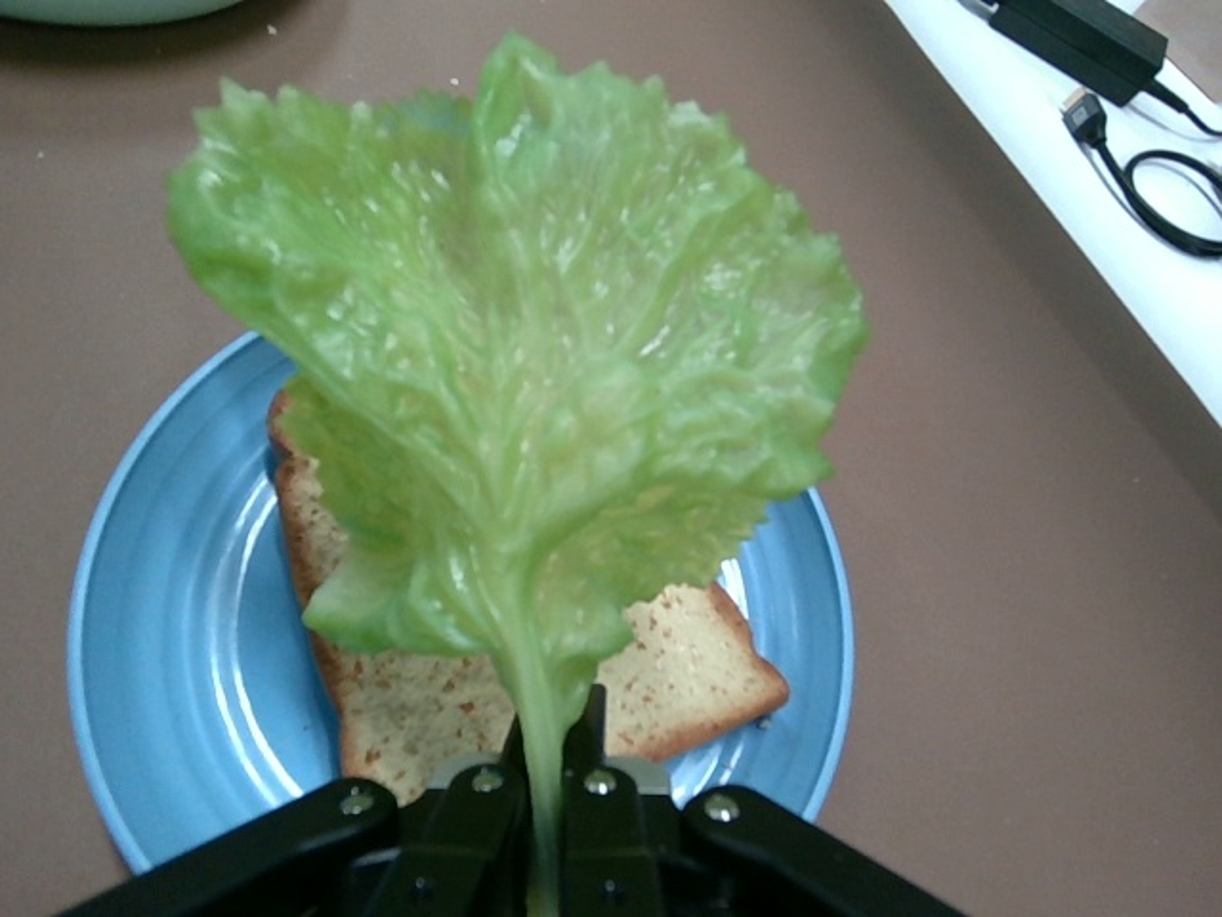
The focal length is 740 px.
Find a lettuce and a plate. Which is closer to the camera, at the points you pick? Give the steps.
Lettuce: at (575, 339), depth ≈ 12.3 cm
Plate: at (201, 707), depth ≈ 17.3 cm
Compare the depths: 12.3 < 17.3
Answer: lettuce
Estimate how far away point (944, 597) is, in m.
0.27
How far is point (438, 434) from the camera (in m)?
0.12
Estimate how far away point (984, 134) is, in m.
0.42
